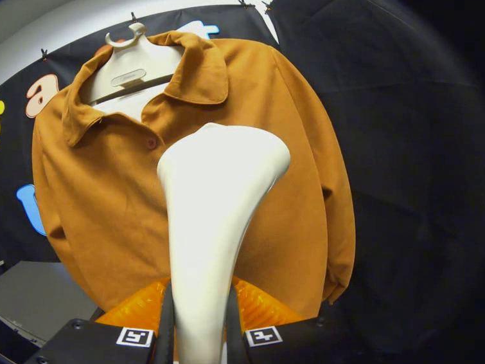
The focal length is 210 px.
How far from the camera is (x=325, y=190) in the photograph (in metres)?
0.257

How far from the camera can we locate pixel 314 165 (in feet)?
0.817

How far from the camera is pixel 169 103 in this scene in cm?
21.2

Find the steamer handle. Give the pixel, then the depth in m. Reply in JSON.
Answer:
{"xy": [204, 270], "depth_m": 0.106}

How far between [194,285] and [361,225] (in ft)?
2.452

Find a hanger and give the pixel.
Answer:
(130, 67)

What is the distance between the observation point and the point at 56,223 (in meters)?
0.213

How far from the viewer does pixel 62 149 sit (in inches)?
8.12

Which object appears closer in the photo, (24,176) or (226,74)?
(226,74)

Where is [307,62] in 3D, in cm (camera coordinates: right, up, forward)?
(29.9, 56.2, 71.5)

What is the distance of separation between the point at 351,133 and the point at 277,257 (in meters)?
0.621

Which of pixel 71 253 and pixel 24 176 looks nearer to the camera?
pixel 71 253

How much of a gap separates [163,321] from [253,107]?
0.786 feet

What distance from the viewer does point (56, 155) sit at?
20.5 cm

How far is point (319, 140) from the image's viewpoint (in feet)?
0.832

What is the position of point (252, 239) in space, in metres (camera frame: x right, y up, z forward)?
(0.013, -0.077, 0.242)

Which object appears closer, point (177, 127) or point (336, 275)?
point (177, 127)

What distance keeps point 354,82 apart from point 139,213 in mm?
779

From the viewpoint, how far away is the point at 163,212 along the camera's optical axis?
0.231 m
